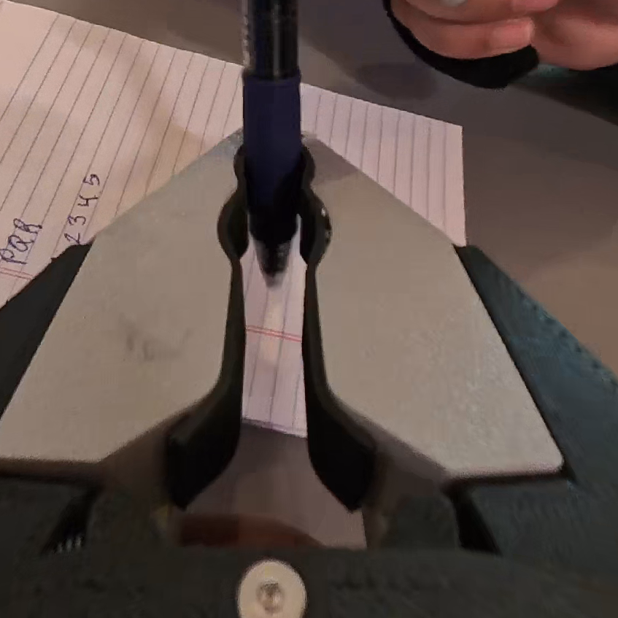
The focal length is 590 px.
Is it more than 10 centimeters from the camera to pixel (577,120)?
Yep.

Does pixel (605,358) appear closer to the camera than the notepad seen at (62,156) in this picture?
Nope.

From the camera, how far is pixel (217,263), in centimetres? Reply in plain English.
Roughly 9.2 centimeters.

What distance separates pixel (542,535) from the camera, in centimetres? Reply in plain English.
About 6.5 centimeters from the camera.

